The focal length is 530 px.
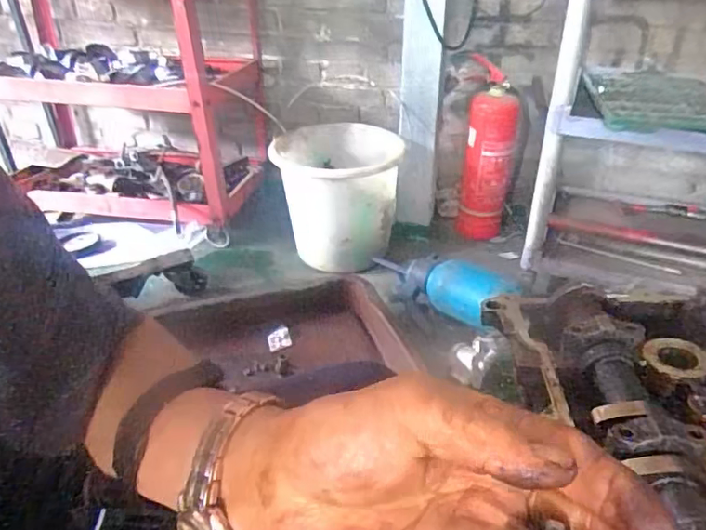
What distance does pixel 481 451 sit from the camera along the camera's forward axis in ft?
0.57

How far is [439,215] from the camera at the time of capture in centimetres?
158.0

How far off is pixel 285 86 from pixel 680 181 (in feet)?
3.79

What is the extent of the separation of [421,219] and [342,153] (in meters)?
0.29

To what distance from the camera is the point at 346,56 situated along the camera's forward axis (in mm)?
1441

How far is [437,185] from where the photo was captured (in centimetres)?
156.8

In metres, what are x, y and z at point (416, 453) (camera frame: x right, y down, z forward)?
(0.021, 0.063, 0.176)

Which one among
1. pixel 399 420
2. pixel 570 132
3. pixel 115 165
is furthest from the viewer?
pixel 115 165

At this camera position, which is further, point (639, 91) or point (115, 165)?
point (115, 165)

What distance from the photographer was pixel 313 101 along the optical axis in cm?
153.7

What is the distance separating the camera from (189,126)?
171.9cm

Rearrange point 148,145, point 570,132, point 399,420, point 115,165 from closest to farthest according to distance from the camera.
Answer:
point 399,420 → point 570,132 → point 115,165 → point 148,145

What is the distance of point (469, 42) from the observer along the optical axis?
1.40 metres

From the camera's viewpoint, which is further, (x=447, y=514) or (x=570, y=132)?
(x=570, y=132)

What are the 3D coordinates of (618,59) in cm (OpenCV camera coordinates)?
(69.4, -53.9, 133.9)

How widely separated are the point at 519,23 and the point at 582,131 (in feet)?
1.67

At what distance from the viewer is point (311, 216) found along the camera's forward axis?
127.8 cm

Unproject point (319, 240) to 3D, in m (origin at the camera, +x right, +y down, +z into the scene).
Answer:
(-0.082, -0.061, 1.316)

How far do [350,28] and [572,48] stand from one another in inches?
24.48

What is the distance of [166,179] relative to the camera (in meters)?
1.54

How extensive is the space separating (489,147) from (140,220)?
0.96m

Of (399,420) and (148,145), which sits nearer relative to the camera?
(399,420)

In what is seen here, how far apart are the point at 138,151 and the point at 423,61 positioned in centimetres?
97.1
